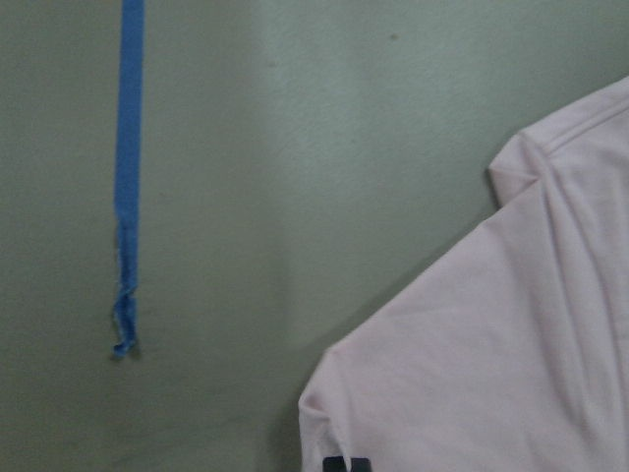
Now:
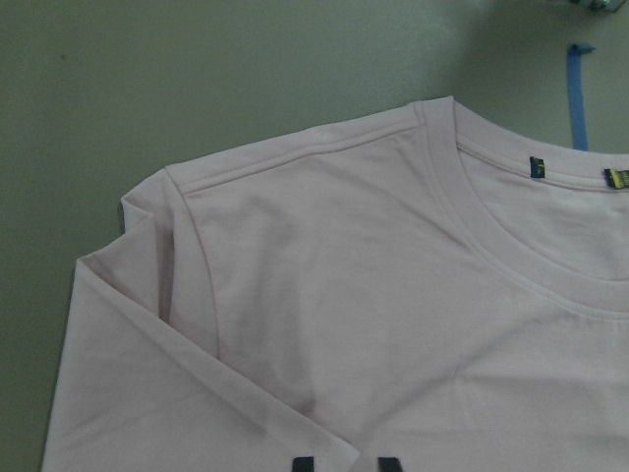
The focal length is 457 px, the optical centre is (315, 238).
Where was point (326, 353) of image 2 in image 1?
out of view
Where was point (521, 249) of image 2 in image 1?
out of view
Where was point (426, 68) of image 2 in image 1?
out of view
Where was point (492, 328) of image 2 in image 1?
out of view
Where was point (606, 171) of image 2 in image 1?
out of view
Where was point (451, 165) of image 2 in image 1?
out of view
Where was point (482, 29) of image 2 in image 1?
out of view
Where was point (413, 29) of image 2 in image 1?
out of view
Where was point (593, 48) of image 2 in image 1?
out of view
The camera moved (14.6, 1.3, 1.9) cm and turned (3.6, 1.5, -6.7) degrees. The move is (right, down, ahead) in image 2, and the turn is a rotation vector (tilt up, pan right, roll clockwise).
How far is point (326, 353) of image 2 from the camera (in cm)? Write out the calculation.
Match in image 1: out of view, so can't triangulate
Depth by eye: about 20.6 cm
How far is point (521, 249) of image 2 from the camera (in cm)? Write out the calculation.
Match in image 1: out of view, so can't triangulate
Depth by eye: about 23.8 cm
